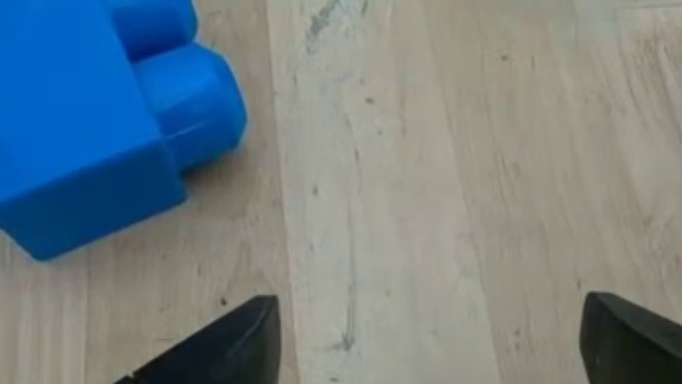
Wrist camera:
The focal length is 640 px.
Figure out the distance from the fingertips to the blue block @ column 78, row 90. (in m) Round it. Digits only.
0.09
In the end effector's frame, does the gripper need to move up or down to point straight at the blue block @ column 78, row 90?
up
